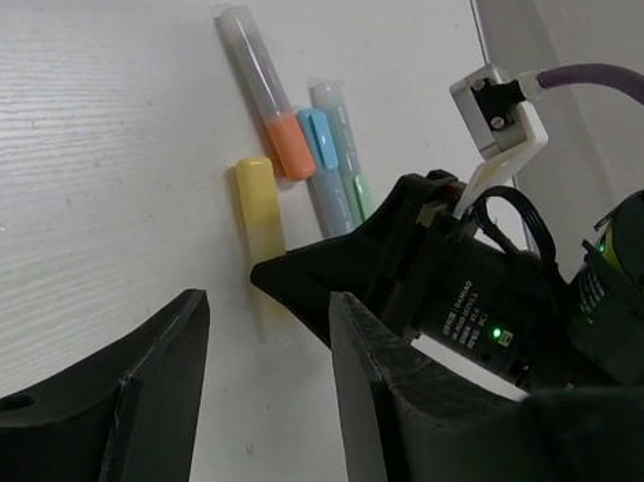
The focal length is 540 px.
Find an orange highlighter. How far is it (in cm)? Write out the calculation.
Pixel: (239, 32)
Edge pixels: (229, 9), (304, 178)
Size in pixels = sqrt((304 - 229)**2 + (178 - 9)**2) = 185 px
True size ~ 11.8 cm
Depth = focal length * true size / size in pixels = 540 * 11.8 / 185 = 34.4 cm
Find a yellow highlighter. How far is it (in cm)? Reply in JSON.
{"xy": [258, 192], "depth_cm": 33.4}
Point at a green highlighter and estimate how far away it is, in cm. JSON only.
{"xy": [328, 98], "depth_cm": 39.6}
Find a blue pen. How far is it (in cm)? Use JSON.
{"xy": [326, 186], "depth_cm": 38.0}
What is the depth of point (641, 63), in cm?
60.2
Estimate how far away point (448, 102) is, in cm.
55.1
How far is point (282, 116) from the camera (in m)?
0.350
